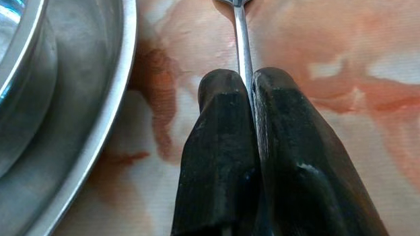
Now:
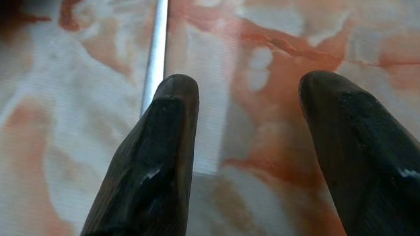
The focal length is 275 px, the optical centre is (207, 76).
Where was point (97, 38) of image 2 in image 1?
hidden
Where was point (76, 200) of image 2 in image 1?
out of view
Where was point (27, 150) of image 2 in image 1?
out of view
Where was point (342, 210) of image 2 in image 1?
on the gripper
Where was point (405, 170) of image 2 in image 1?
on the gripper
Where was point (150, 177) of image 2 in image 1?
on the gripper
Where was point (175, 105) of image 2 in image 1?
on the gripper
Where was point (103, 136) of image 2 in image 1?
out of view
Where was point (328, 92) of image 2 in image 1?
on the gripper
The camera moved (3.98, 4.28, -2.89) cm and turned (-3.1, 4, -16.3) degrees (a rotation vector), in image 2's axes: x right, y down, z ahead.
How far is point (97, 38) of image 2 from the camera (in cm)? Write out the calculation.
Match in image 1: hidden, so can't triangulate
Estimated depth ≈ 12.9 cm
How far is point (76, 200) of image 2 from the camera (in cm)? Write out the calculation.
Match in image 1: out of view, so can't triangulate
Estimated depth ≈ 9.9 cm
